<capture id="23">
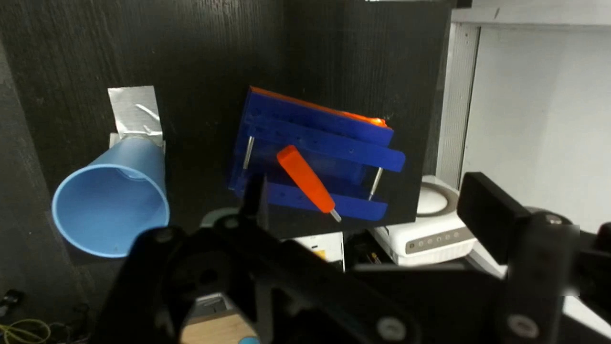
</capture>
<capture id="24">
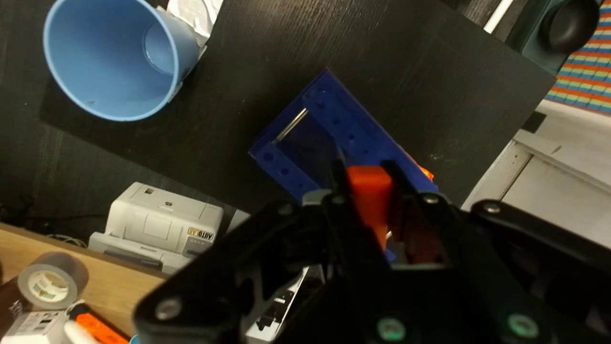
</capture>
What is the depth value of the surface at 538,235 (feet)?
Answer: 0.4ft.
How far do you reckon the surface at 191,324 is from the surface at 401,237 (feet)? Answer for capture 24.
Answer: 0.3ft.
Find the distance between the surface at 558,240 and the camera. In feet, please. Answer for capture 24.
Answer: 0.3ft.
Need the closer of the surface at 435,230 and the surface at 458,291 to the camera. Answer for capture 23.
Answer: The surface at 458,291.
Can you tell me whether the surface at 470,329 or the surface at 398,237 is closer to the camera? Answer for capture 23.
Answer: The surface at 470,329.
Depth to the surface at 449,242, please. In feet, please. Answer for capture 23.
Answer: 4.6ft.
